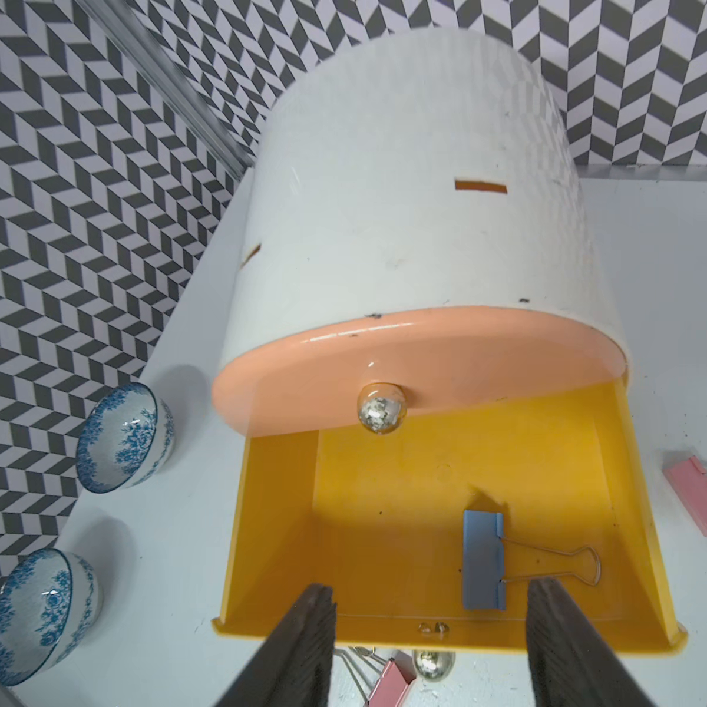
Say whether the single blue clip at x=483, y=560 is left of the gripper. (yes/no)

No.

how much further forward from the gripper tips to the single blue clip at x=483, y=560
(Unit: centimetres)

10.8 cm.

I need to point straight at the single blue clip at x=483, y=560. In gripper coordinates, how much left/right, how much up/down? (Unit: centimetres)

Right 4.7 cm / down 12.1 cm.

